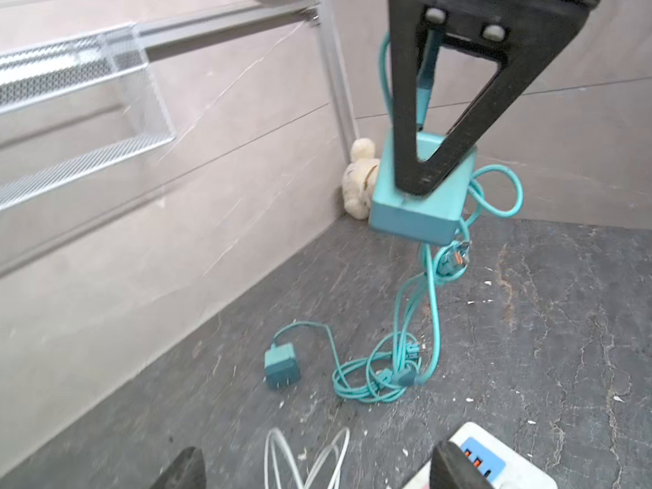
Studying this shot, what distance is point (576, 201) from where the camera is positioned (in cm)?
63.6

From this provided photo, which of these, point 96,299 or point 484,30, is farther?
point 96,299

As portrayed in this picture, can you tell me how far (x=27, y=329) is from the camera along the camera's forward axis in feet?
1.62

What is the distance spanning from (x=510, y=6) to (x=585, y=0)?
2.1cm

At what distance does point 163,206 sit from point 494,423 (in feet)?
1.79

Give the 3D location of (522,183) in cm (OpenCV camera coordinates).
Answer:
(35.6, -10.2, 68.3)

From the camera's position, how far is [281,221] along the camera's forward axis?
78.2 cm

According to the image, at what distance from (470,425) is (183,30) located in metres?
0.63

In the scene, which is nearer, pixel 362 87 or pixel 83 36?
pixel 83 36

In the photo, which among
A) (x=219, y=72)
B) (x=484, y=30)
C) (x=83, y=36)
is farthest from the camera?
(x=219, y=72)

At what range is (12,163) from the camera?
1.526 ft

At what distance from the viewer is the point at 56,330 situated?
0.52 metres

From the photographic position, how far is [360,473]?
34.3 cm

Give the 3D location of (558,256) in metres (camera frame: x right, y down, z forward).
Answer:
(0.330, 0.017, 0.533)

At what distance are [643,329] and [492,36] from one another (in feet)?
1.35

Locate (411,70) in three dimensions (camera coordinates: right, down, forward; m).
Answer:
(0.032, -0.061, 0.141)

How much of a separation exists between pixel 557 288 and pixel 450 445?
18.64 inches

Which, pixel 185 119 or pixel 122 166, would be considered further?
pixel 185 119

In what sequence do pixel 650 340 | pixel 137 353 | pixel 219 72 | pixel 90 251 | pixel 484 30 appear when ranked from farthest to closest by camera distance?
pixel 219 72 > pixel 137 353 > pixel 90 251 > pixel 650 340 > pixel 484 30

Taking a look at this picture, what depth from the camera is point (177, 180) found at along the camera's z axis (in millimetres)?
618

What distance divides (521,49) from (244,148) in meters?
0.62

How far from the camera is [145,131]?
54.2cm

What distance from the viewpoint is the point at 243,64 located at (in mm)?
679
